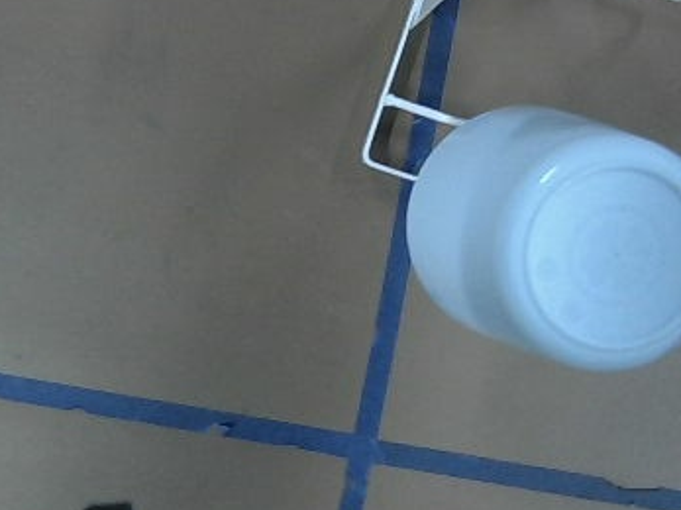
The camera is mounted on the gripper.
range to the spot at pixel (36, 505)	14.8 inches
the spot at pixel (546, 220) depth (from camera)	8.5 inches
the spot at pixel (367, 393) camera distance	15.0 inches
